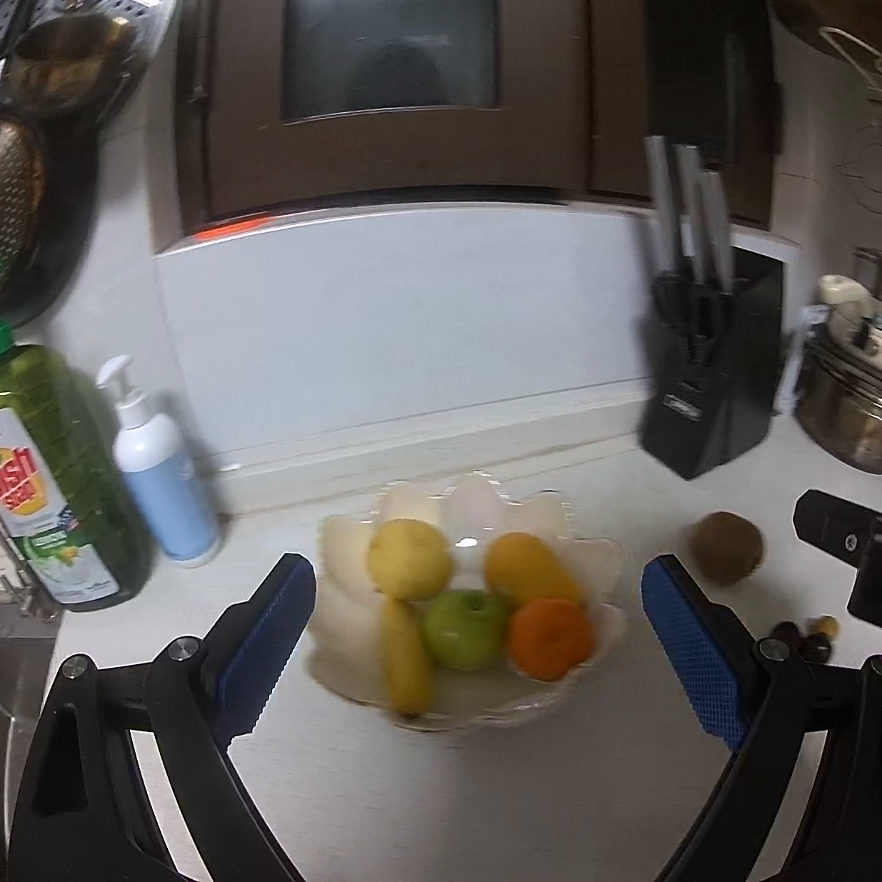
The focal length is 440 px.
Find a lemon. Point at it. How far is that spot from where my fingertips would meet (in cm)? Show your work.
Where the fingertips would meet: at (477, 553), depth ≈ 13.1 cm
Lemon: at (410, 559), depth ≈ 26.3 cm
Ahead = object depth - fingertip depth = 26.3 - 13.1 = 13.2 cm
Right of the fingertips ≈ -4.2 cm
Down from the fingertips ≈ 4.0 cm
Distance = √(ahead² + right² + down²) = √(13.2² + (-4.2)² + 4.0²) = 14.4 cm
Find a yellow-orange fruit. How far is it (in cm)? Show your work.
Pixel: (529, 568)
Edge pixels: (483, 572), (565, 565)
Size in pixels = √((565 - 483)² + (572 - 565)²) = 82 px
True size ≈ 5.4 cm
Distance from the camera = focal length × true size / size in pixels = 440 × 5.4 / 82 = 29.0 cm
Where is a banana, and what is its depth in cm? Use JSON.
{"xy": [405, 658], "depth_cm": 22.2}
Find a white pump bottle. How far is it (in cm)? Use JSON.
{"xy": [158, 475], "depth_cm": 26.0}
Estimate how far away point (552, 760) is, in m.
0.199
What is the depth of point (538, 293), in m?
0.384
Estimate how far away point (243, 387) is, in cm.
33.4
